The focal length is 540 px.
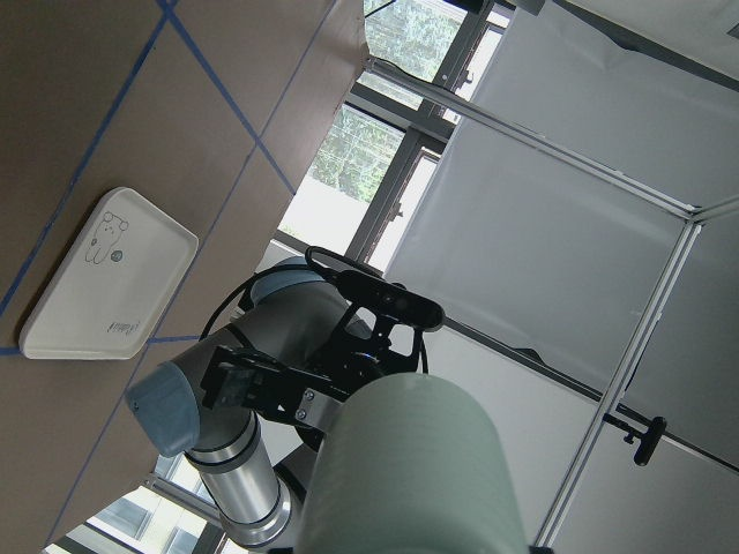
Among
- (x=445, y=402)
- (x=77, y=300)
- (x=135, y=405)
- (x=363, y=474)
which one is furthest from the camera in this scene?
(x=77, y=300)

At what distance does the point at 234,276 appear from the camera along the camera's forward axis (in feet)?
3.98

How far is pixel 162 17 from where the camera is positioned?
1.812 feet

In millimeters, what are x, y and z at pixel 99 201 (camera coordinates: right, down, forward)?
(-304, -88, 603)

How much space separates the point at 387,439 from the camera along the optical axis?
5.70 inches

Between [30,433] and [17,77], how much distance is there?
0.48 m

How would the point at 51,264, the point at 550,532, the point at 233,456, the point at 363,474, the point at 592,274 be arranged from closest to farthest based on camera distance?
1. the point at 363,474
2. the point at 233,456
3. the point at 51,264
4. the point at 550,532
5. the point at 592,274

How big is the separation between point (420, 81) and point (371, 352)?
1.09m

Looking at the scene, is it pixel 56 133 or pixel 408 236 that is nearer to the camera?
pixel 56 133

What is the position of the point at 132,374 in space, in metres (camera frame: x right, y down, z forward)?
(-0.409, 0.164, 0.923)

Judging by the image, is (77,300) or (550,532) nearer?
(77,300)

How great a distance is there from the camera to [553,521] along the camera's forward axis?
126.9cm

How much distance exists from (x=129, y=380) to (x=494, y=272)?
208.2cm

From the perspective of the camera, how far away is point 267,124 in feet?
3.14

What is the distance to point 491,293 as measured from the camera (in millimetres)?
2707

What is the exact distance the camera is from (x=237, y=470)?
1.688 feet

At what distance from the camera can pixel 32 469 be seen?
75.0cm

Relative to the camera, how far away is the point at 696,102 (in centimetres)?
274.5

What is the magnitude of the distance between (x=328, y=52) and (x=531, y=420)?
6.781ft

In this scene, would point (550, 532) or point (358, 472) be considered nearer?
point (358, 472)

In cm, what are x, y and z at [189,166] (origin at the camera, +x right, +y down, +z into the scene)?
(-25.6, -16.1, 76.6)

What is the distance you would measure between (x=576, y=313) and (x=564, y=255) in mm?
295

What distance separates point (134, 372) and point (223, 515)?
45.3 centimetres
